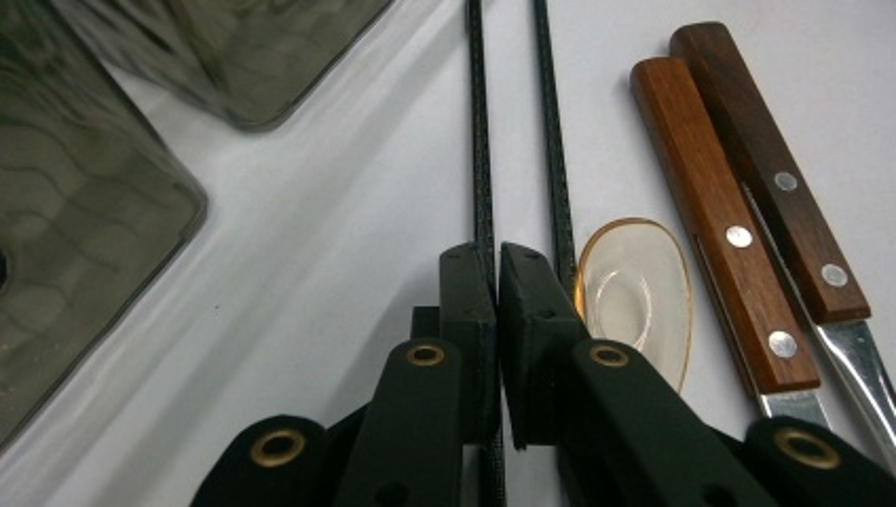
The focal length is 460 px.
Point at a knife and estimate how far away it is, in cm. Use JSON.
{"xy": [751, 138], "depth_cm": 12.5}
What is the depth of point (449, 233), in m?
0.12
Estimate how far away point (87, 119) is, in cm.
8.1
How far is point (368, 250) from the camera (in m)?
0.12
